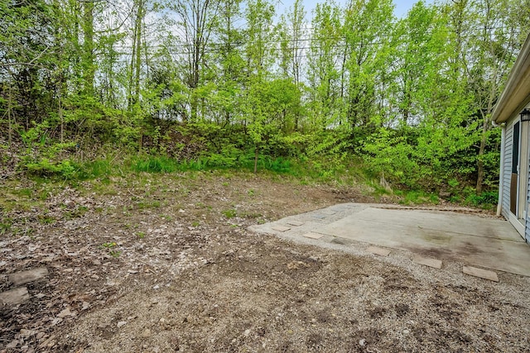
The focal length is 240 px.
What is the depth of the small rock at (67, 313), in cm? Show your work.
Edges: (56, 315), (76, 312)
Physical size: about 13.6 cm
Apparent size = sqrt((76 - 56)^2 + (315 - 312)^2) = 20 px
Distance from the camera = focal length * physical size / apparent size = 240 * 13.6 / 20 = 163.2 cm
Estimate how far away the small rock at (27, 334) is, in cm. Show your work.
Edges: (19, 332), (35, 333)
Physical size: about 9.6 cm
Apparent size = sqrt((35 - 19)^2 + (333 - 332)^2) = 16 px
Distance from the camera = focal length * physical size / apparent size = 240 * 9.6 / 16 = 144.0 cm
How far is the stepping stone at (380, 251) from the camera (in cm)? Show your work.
Edges: (367, 248), (389, 253)
Physical size: about 26.4 cm
Apparent size = sqrt((389 - 367)^2 + (253 - 248)^2) = 23 px
Distance from the camera = focal length * physical size / apparent size = 240 * 26.4 / 23 = 275.5 cm
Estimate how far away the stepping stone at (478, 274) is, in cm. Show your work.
Edges: (462, 269), (498, 277)
Physical size: about 34.1 cm
Apparent size = sqrt((498 - 462)^2 + (277 - 269)^2) = 37 px
Distance from the camera = focal length * physical size / apparent size = 240 * 34.1 / 37 = 221.2 cm
